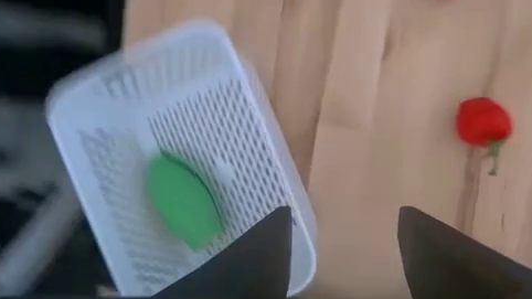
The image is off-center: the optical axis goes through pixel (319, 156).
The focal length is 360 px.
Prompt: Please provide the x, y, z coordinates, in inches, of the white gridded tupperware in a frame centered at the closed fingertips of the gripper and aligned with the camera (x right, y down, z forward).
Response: [-5.7, -2.9, 8.5]

